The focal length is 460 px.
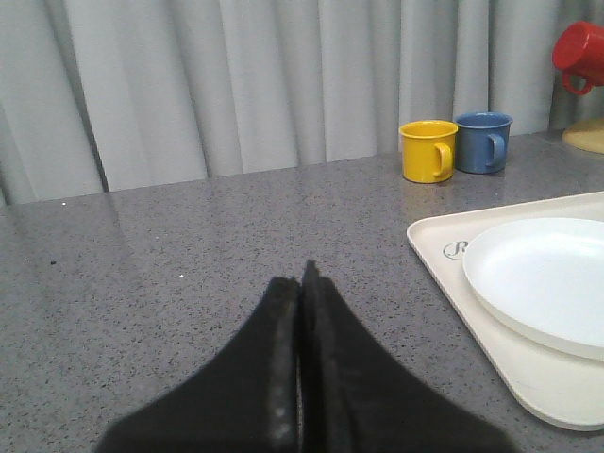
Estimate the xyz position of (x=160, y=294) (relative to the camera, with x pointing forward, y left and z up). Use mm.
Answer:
(448, 137, -86)

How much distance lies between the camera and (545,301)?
37.9cm

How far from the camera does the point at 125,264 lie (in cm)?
51.0

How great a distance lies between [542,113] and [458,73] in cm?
16.5

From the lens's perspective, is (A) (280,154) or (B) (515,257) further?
(A) (280,154)

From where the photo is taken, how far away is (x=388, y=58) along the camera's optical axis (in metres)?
0.715

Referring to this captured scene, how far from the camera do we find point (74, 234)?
59.4cm

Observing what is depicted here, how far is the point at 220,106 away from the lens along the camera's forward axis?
70.4cm

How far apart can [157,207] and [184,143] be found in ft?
0.370

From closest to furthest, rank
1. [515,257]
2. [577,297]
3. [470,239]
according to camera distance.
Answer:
[577,297]
[515,257]
[470,239]

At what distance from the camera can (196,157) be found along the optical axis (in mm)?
715

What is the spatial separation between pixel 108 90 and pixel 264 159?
245 mm

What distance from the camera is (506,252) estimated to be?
44.6 centimetres

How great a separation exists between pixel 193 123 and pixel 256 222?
0.220m

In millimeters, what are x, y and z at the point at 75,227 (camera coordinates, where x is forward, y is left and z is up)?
(612, 299, -29)

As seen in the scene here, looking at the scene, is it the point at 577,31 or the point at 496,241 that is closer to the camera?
the point at 496,241

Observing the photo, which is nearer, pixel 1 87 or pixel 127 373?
pixel 127 373

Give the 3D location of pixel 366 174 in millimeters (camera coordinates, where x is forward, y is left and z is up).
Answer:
(689, -95, 47)

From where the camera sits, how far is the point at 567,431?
27.4 centimetres

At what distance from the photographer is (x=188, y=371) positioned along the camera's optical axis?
35.2 cm

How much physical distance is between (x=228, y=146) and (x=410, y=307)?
0.435 m

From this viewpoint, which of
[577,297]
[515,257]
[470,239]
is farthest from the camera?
[470,239]

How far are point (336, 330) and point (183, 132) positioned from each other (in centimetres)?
64.7
